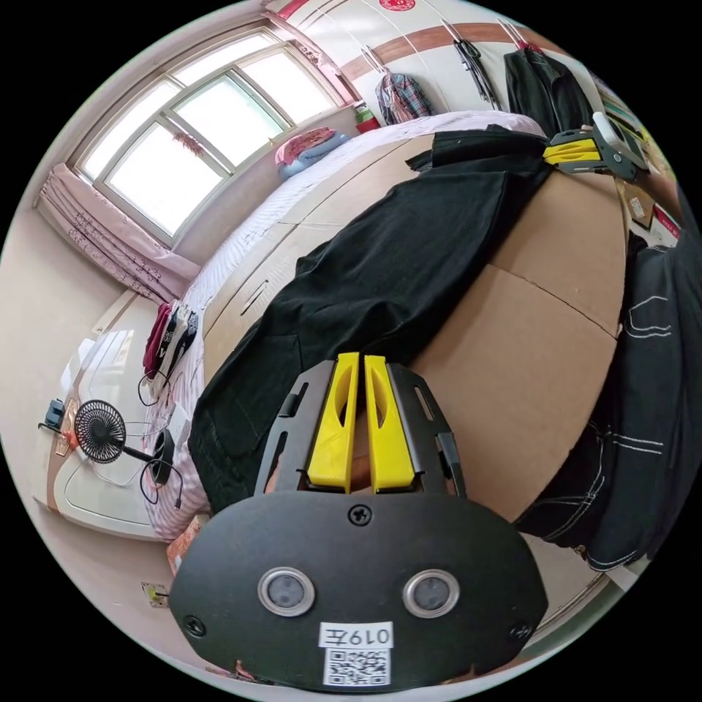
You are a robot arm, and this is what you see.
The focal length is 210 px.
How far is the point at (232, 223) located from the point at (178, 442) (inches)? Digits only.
94.1

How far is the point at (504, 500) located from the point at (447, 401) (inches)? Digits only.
4.2

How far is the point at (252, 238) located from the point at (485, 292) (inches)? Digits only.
52.5

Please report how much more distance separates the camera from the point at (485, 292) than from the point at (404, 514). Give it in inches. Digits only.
6.2

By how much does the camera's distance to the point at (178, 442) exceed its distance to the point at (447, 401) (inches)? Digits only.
10.1

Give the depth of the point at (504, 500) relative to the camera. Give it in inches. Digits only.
4.8

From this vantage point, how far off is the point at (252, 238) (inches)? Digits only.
41.8

